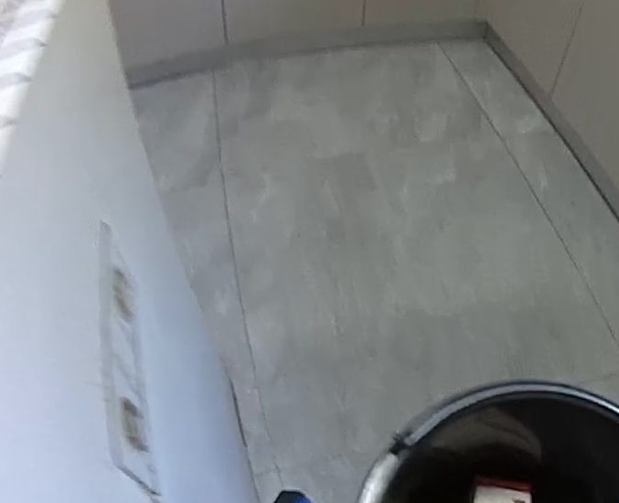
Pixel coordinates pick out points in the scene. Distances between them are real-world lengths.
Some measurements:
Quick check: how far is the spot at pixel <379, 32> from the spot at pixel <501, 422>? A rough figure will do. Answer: 1.6 metres
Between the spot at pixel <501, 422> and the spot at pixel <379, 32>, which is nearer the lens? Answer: The spot at pixel <501, 422>
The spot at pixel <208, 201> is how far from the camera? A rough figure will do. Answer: 1.4 metres
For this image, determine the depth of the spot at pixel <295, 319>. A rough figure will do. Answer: 1.2 metres
